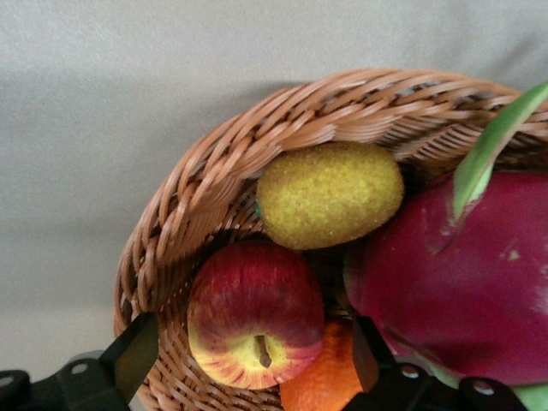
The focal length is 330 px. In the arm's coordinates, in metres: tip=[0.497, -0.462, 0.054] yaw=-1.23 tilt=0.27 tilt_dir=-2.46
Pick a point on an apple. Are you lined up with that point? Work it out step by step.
Apple: pixel (254, 313)
Going straight down, the gripper lands at: (255, 334)
Error right in the image ≈ -0.001 m
Error up in the image ≈ 0.022 m
Image right, in the arm's axes = (cos(yaw), sin(yaw)) = (cos(-1.23), sin(-1.23)) = (0.334, -0.942)
Image up, in the arm's axes = (-sin(yaw), cos(yaw)) = (0.942, 0.334)
Move = error right · image right + error up · image up = -0.001 · (0.334, -0.942) + 0.022 · (0.942, 0.334) = (0.020, 0.008) m
Goal = tip + move = (0.497, -0.462) + (0.020, 0.008) = (0.517, -0.454) m
Length of the move = √(0.020² + 0.008²) = 0.022 m
Lined up (within 0.02 m)? 0.022 ≥ 0.02, so no
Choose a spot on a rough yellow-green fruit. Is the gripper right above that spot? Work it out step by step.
Rough yellow-green fruit: pixel (329, 195)
Going straight down, the gripper lands at: (255, 334)
Error right in the image ≈ 0.031 m
Error up in the image ≈ 0.074 m
Image right, in the arm's axes = (cos(yaw), sin(yaw)) = (cos(-1.23), sin(-1.23)) = (0.334, -0.942)
Image up, in the arm's axes = (-sin(yaw), cos(yaw)) = (0.942, 0.334)
Move = error right · image right + error up · image up = 0.031 · (0.334, -0.942) + 0.074 · (0.942, 0.334) = (0.080, -0.004) m
Goal = tip + move = (0.497, -0.462) + (0.080, -0.004) = (0.577, -0.466) m
Length of the move = √(0.080² + (-0.004)²) = 0.080 m
Lined up (within 0.02 m)? 0.080 ≥ 0.02, so no
